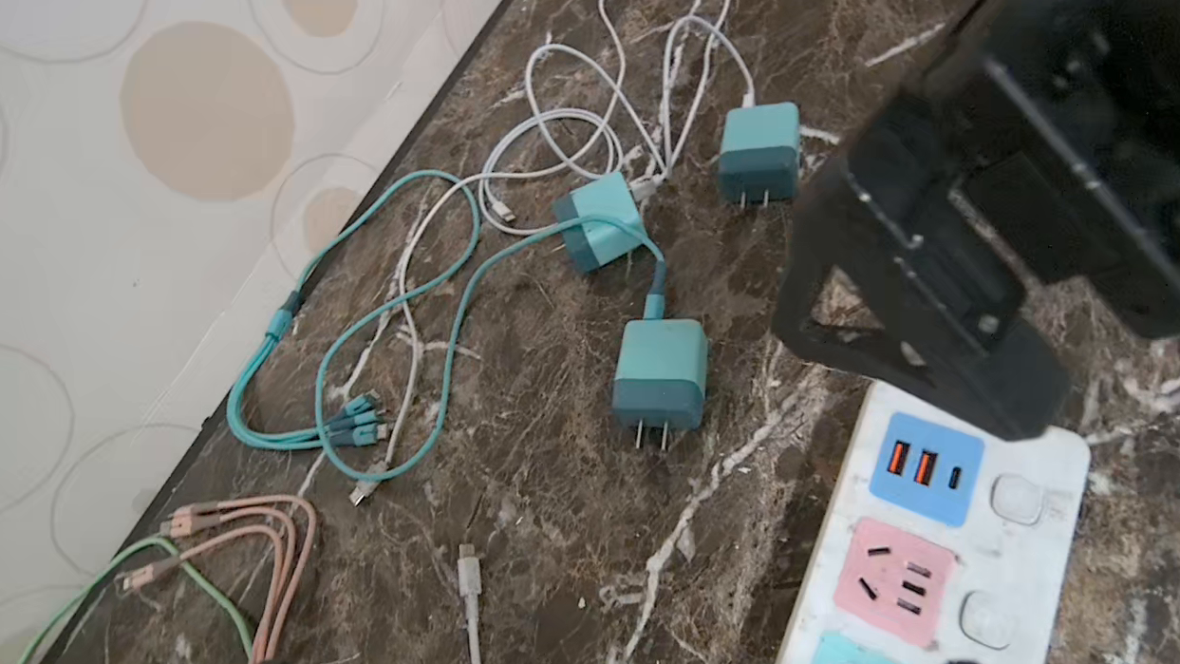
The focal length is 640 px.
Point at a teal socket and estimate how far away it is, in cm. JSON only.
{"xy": [661, 373], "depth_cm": 30.4}
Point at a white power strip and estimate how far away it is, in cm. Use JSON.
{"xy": [959, 504], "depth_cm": 23.5}
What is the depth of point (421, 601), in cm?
32.2
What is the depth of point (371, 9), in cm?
48.3
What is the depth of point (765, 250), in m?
0.35
